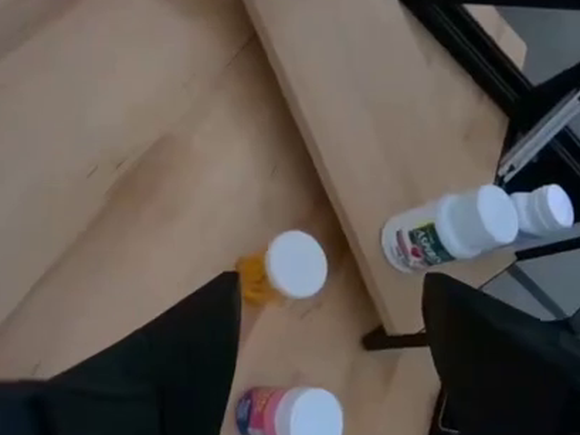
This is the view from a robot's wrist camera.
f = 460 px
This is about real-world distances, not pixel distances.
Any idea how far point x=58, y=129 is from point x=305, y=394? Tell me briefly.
Around 23.9 centimeters, point to point.

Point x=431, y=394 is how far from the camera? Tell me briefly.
42.3 centimeters.

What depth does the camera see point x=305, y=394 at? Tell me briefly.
Point x=305, y=394 sits about 27.2 centimeters away.

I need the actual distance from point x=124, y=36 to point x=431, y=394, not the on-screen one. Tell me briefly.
That's roughly 40.9 centimeters.

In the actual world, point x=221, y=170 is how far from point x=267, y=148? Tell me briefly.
It comes to 5.2 centimeters.

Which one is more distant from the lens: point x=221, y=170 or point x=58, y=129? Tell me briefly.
Point x=221, y=170, I'd say.

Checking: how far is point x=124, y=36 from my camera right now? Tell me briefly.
I'd estimate 36.1 centimeters.

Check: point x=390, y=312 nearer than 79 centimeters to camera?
yes

